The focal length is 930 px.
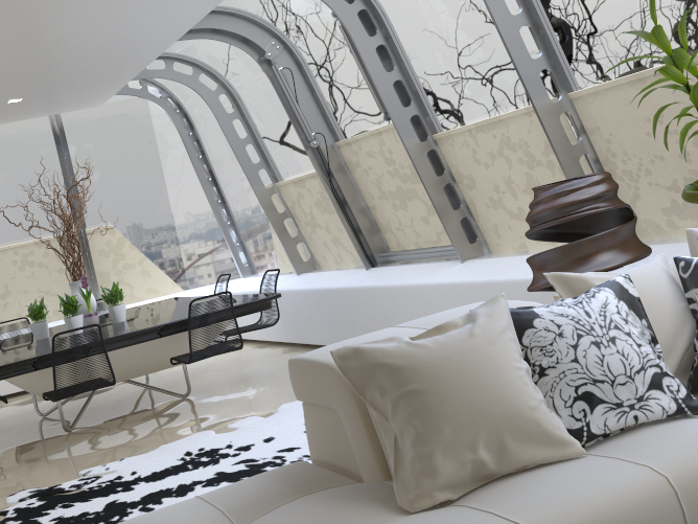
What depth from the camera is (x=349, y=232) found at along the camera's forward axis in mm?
8504

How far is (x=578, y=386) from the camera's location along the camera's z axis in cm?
288

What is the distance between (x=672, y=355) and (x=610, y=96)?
2654mm

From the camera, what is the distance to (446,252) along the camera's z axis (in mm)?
7618

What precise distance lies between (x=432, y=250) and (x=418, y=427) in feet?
16.9

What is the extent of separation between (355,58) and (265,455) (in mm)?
3108

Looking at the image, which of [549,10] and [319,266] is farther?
[319,266]

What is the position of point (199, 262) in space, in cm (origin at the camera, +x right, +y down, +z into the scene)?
(-188, 0, 1159)

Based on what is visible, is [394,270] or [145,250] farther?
[145,250]

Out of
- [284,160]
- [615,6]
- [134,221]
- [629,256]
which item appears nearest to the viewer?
[629,256]

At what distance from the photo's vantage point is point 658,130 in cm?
531

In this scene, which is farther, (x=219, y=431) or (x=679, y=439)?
(x=219, y=431)

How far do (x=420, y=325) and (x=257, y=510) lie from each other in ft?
3.14

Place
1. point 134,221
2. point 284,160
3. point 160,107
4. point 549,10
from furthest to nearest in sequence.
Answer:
point 134,221
point 160,107
point 284,160
point 549,10

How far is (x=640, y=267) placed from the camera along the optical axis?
342 centimetres

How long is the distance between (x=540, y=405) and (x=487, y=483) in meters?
0.28

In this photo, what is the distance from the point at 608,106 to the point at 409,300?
102 inches

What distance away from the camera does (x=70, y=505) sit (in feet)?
17.5

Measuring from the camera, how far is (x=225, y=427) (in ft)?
21.6

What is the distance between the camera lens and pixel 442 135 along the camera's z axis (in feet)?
22.9

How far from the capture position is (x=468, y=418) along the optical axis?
269 centimetres

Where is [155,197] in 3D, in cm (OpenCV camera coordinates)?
(-236, -79, 1120)

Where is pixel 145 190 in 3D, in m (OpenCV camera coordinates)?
(-2.46, -0.86, 11.14)
